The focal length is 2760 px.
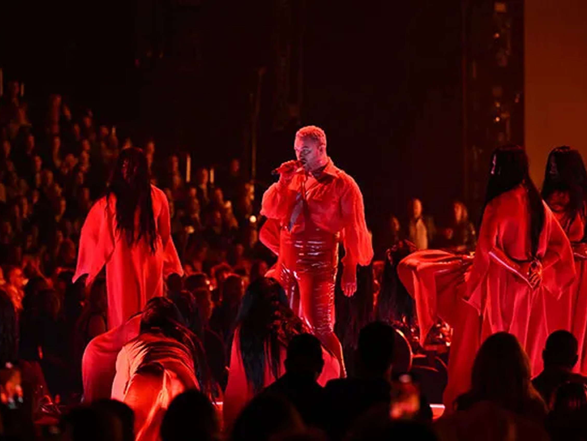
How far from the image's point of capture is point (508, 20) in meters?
40.0

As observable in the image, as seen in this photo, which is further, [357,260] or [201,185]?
[201,185]

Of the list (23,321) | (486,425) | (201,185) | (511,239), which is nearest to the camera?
(486,425)

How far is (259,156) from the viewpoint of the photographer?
42.6 metres

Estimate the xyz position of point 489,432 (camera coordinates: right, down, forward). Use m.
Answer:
(0.71, 0.76, 9.99)

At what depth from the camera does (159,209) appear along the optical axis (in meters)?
20.1

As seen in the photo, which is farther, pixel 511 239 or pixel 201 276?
pixel 201 276

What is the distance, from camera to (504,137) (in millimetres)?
40322

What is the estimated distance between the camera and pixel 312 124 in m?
42.7

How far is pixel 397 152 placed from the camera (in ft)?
140

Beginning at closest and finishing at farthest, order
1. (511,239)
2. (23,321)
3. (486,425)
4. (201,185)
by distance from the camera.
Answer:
(486,425), (511,239), (23,321), (201,185)

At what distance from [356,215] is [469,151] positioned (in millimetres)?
21243

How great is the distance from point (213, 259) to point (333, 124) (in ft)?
25.2

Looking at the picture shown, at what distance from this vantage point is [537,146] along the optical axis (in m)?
40.1

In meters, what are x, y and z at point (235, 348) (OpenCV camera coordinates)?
(-0.32, 0.70, 15.17)

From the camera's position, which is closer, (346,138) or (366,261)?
(366,261)

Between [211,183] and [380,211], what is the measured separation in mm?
3003

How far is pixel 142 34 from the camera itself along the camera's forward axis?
142 feet

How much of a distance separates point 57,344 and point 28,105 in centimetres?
1658

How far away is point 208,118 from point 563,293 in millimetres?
25151

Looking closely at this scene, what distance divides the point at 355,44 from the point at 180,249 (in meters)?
8.73

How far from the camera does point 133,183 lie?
19.8 m

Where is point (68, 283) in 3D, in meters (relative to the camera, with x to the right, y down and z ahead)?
(-1.97, 0.55, 24.22)
